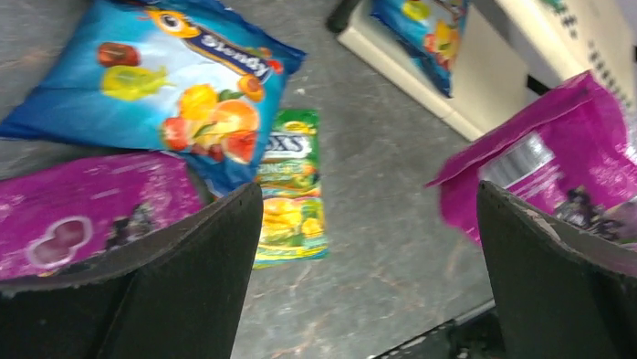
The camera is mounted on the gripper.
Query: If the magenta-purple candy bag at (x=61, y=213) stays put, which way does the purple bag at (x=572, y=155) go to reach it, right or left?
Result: left
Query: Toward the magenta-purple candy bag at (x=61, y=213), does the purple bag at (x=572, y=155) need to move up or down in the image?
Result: down
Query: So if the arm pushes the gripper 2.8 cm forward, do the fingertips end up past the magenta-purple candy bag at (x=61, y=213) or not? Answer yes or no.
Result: no
